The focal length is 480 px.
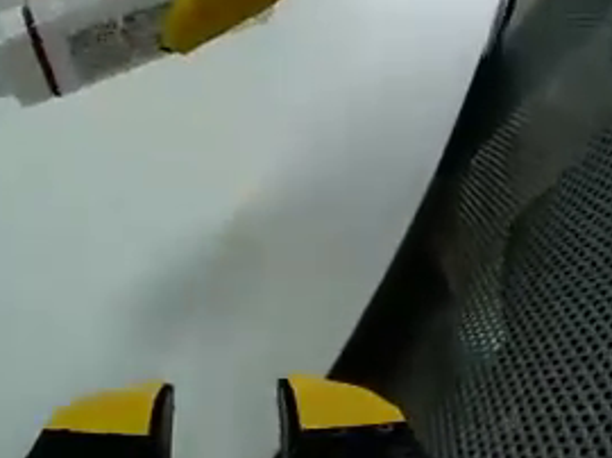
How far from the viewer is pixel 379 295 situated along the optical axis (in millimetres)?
190

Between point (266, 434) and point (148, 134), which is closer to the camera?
point (266, 434)

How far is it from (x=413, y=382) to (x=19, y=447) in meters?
0.16

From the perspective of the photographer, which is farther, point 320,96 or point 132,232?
point 320,96

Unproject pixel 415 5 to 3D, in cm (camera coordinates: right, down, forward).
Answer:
(7.8, -14.3, 28.7)

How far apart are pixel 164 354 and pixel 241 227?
0.208 ft

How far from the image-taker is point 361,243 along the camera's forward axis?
0.656ft

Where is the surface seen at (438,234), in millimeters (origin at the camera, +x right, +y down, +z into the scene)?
(61, 4, 213)

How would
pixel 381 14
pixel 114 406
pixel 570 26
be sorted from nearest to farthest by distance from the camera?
1. pixel 114 406
2. pixel 570 26
3. pixel 381 14

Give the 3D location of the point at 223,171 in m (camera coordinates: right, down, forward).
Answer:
(-0.039, -0.027, 0.221)

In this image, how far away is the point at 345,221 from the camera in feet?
0.68

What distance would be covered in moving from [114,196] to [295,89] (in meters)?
0.11

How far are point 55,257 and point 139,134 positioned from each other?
0.258ft

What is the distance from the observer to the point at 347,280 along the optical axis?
0.19 m

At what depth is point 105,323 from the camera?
183 millimetres

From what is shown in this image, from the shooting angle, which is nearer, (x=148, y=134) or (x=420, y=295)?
(x=420, y=295)

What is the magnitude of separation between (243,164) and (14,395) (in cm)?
14.8

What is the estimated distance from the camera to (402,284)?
20.1 centimetres

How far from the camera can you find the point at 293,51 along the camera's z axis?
0.27 meters

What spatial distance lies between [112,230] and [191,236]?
0.04 m

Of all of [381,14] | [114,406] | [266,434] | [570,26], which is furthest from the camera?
[381,14]

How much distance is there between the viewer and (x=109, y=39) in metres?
0.12

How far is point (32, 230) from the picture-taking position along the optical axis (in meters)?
0.21
